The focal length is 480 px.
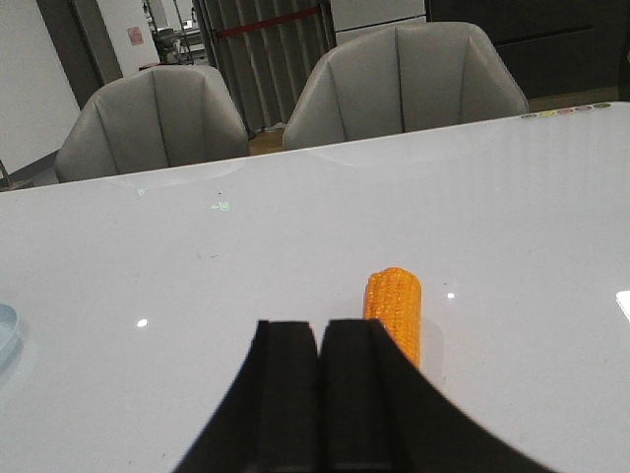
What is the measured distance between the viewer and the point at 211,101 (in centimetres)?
116.4

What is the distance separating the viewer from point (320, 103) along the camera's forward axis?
1018 mm

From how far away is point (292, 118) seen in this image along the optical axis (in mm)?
1010

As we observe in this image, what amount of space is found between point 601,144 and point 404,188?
275 millimetres

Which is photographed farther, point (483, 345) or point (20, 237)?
point (20, 237)

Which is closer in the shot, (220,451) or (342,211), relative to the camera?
(220,451)

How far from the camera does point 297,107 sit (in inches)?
40.15

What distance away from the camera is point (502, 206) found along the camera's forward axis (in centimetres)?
55.7

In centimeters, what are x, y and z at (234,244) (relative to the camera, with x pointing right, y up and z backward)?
(-9.5, -2.4, -59.9)

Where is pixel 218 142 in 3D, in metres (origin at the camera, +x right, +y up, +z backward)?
(-0.225, 0.198, -1.162)

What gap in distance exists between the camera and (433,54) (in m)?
0.974

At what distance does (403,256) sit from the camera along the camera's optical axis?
500 mm

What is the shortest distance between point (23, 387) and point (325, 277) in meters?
0.287

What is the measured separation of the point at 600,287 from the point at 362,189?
1.108ft

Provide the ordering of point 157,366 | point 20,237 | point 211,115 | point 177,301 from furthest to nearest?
point 211,115, point 20,237, point 177,301, point 157,366

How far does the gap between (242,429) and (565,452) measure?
0.894 ft

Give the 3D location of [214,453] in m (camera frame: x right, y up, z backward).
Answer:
(-0.015, -0.035, -0.075)

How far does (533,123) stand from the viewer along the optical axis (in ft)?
2.581

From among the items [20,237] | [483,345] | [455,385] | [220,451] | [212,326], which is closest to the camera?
[220,451]

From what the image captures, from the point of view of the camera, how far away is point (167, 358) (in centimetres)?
42.5

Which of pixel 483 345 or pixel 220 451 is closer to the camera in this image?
pixel 220 451

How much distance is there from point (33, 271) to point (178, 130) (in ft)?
2.173

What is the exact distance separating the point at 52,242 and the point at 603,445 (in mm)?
711
